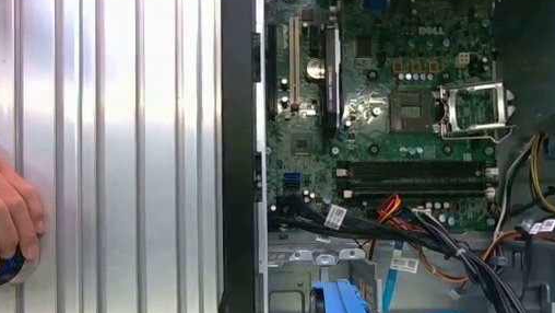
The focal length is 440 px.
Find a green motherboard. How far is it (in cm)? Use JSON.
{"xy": [421, 45], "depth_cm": 43.6}
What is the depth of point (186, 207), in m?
0.437
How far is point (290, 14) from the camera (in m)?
0.430
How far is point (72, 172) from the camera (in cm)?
43.0
